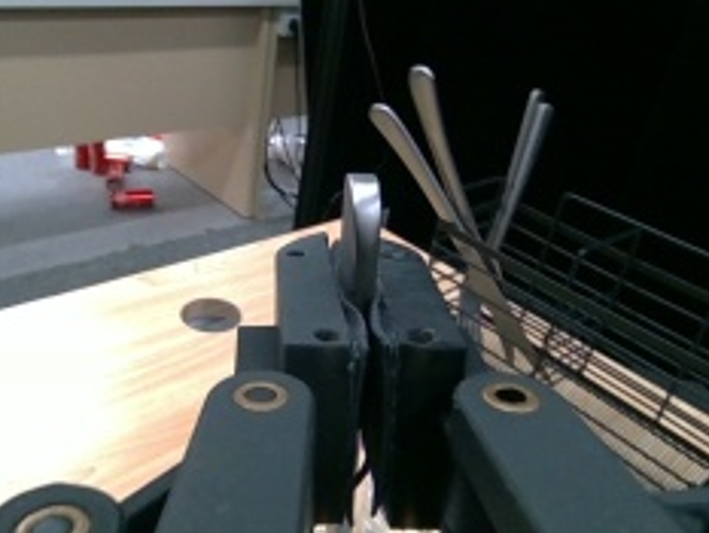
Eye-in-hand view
Which one is closer up, the spot at (153, 254) or the spot at (266, 190)?
The spot at (153, 254) is nearer the lens.
Work out how far the spot at (74, 135) is from the camera's viewpoint. I need it in centimetres. No need to be exact.
163 centimeters from the camera.
Work out how far the spot at (41, 156) is from the camera's viewpoint. I need it in centimetres. No need to be exact.
Roughly 234 centimeters.
Estimate how far the spot at (59, 211) lies from the spot at (260, 105) in the physical scene. I need it in centimetres. No need to be exact.
approx 71 centimeters
Tell me the distance between the camera and the spot at (260, 105). I need it in centimetres. No need to be exact.
Roughly 199 centimeters.
